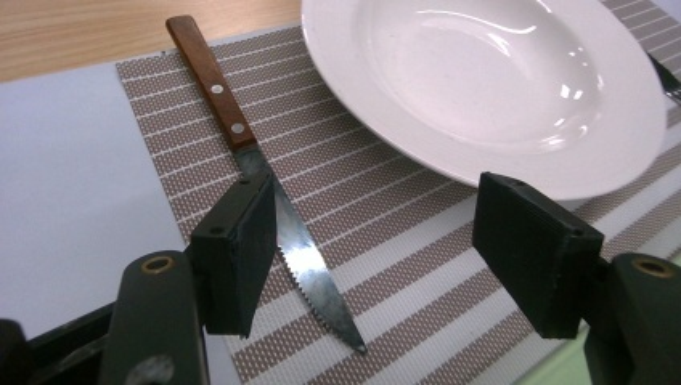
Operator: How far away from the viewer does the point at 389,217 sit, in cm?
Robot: It's about 18 centimeters away.
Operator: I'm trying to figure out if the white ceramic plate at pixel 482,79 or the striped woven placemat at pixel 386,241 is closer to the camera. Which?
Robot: The striped woven placemat, I think.
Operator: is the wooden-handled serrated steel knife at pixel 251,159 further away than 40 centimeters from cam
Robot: No
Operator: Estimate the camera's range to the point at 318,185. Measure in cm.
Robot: Somewhere near 18 centimeters.
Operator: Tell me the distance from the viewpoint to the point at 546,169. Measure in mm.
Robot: The point at 546,169 sits about 167 millimeters away.
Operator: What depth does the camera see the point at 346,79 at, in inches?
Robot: About 7 inches from the camera.
